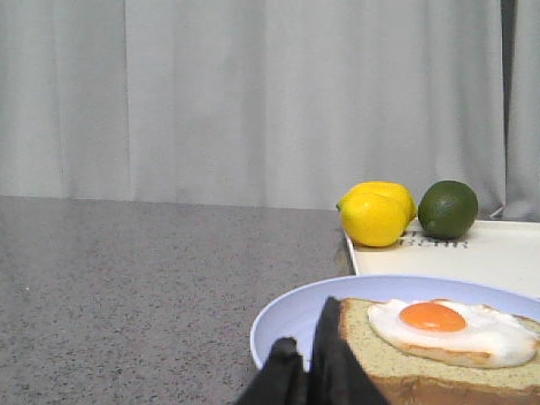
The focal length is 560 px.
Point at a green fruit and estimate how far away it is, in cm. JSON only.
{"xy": [449, 206], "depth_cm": 63.4}
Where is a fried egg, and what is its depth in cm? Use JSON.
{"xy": [455, 333], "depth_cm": 33.0}
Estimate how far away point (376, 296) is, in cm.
42.7
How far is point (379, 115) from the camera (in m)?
0.762
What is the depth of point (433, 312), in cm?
35.0
